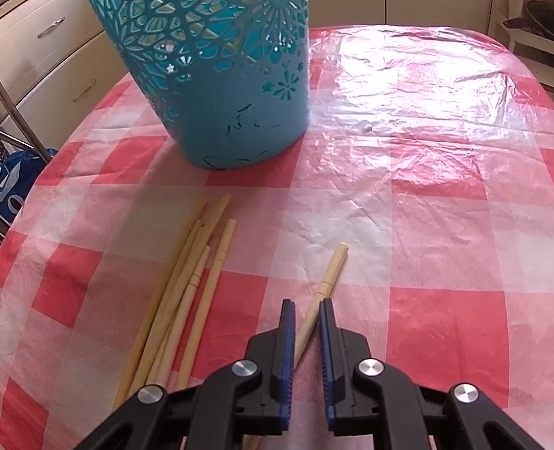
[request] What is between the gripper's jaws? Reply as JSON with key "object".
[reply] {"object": "thin wooden stick"}
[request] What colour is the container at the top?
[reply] Teal blue
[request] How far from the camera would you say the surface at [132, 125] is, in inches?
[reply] approx. 10.1 inches
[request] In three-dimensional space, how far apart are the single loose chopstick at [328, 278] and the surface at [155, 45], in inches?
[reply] approx. 5.4 inches
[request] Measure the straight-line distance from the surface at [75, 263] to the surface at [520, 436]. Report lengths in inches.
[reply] approx. 9.4 inches
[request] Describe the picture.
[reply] A dark gripper reaches around a thin wooden stick on a red and white checked tablecloth, with more sticks to the left and a teal container with cut-out patterns behind.
